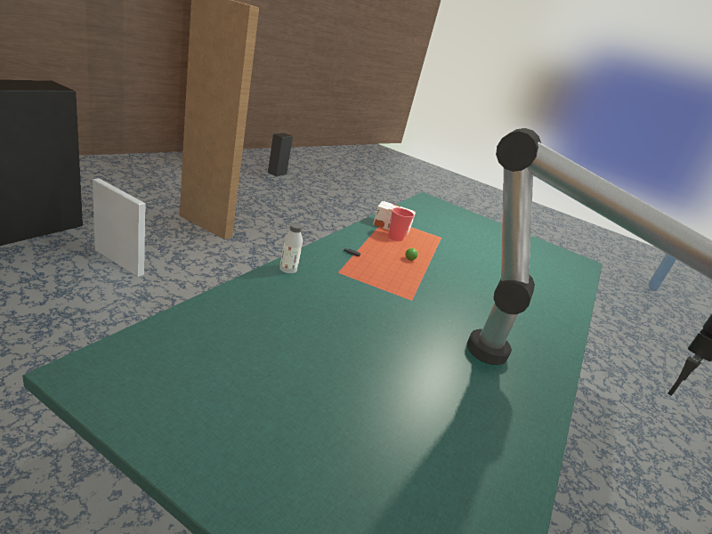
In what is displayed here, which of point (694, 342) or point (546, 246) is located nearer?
point (694, 342)

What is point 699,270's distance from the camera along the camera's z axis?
0.861m

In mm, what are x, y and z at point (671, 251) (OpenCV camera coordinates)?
(594, -29, 868)

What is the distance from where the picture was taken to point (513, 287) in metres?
1.006

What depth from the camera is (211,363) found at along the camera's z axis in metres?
0.884

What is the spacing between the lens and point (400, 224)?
1565mm

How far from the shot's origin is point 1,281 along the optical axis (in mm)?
2086

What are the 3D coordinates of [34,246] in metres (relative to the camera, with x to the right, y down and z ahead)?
(-1.658, -0.103, 2.375)

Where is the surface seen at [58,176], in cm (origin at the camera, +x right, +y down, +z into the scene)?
(-156.0, -47.3, 241.5)

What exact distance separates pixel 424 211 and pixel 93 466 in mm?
1488

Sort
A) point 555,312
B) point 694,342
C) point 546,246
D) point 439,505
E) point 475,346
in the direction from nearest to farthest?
1. point 439,505
2. point 694,342
3. point 475,346
4. point 555,312
5. point 546,246

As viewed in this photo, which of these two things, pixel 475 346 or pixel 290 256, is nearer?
pixel 475 346

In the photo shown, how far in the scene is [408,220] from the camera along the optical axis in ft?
5.114

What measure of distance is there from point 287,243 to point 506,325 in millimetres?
579

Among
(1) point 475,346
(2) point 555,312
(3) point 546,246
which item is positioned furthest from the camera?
(3) point 546,246

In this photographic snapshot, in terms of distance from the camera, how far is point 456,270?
1509 mm

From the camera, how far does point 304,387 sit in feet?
2.907

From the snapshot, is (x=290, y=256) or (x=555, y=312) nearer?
(x=290, y=256)

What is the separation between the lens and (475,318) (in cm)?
126.7

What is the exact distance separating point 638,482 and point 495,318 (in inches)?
56.28

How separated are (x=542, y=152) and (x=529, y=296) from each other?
0.305m

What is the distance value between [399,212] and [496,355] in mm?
695

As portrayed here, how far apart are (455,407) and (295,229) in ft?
1.916
